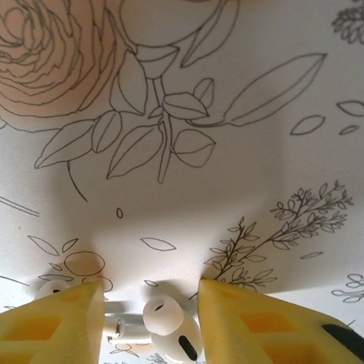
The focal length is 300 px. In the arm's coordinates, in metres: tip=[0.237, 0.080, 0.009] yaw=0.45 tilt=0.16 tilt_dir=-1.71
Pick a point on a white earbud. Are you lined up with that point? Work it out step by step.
White earbud: at (168, 322)
Going straight down, the gripper lands at: (151, 294)
Offset right in the image ≈ 0.006 m
Offset up in the image ≈ -0.004 m
Image right, in the arm's axes = (cos(yaw), sin(yaw)) = (cos(0.45), sin(0.45)) = (0.900, 0.435)
Image up, in the arm's axes = (-sin(yaw), cos(yaw)) = (-0.435, 0.900)
Move = offset right · image right + offset up · image up = 0.006 · (0.900, 0.435) + (-0.004) · (-0.435, 0.900) = (0.007, -0.001) m
Goal = tip + move = (0.237, 0.080) + (0.007, -0.001) = (0.244, 0.079) m
Length of the move = √(0.007² + (-0.001)²) = 0.007 m
Lined up (within 0.02 m)? 0.007 < 0.02, so yes
